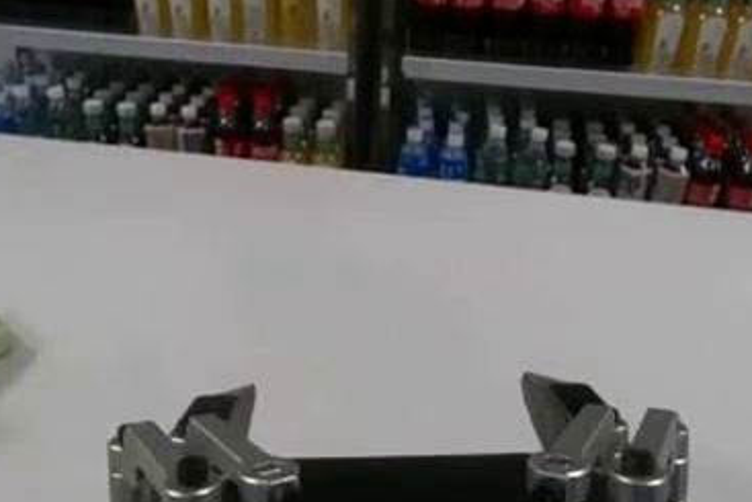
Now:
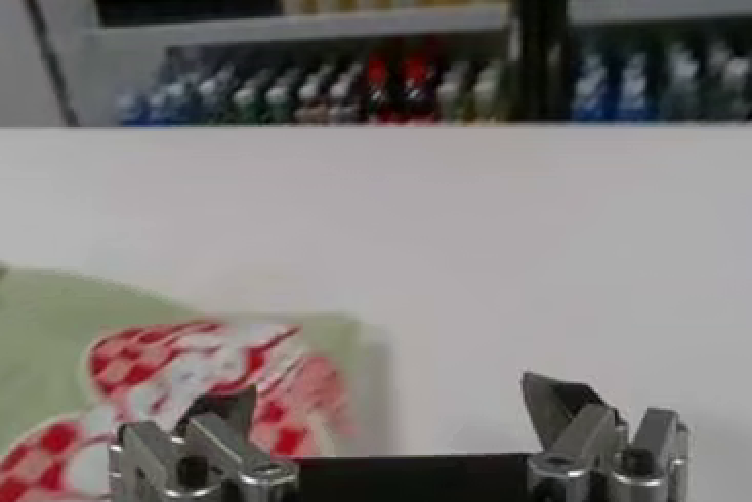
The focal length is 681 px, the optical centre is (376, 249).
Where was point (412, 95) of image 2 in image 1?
[259, 124]
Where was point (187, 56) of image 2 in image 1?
[37, 58]
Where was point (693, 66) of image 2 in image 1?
[505, 128]
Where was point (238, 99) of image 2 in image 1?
[86, 108]
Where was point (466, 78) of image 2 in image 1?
[310, 114]
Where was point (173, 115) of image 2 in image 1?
[15, 116]
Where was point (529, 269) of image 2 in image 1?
[290, 287]
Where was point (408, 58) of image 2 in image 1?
[257, 89]
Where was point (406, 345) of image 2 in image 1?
[174, 340]
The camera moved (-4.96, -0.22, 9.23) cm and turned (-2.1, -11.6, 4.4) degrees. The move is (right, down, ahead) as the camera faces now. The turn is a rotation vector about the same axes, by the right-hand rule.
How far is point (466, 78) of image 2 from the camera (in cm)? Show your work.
In image 1: (310, 114)
Lens distortion: small
With the camera's turn undone = (310, 114) rotated by (2.1, 11.6, -4.4) degrees = (437, 88)
Parallax in x = 437 − 466 = -29 px
Pixels from centre = 437 − 376 = 61 px
Depth = (focal length × move right − pixels from centre × move ahead) ÷ parallax = (681 × (-4.96) − 61 × 9.23) ÷ (-29) = (-3377.76 − 563.03) ÷ (-29) = -3940.79 ÷ (-29) = 135.9 cm
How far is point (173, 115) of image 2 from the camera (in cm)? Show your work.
In image 1: (15, 116)
Lens distortion: small
With the camera's turn undone = (15, 116) rotated by (2.1, 11.6, -4.4) degrees = (166, 123)
Parallax in y = 123 − 115 = 8 px, too small to triangulate
Depth ≈ 147.0 cm
